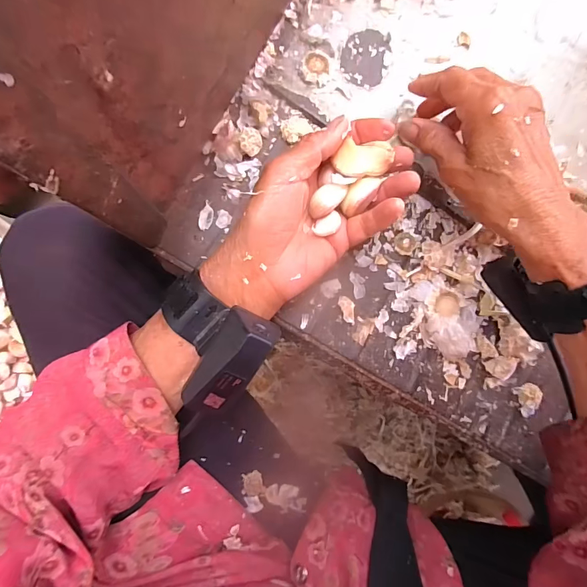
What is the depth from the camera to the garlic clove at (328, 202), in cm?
26.7
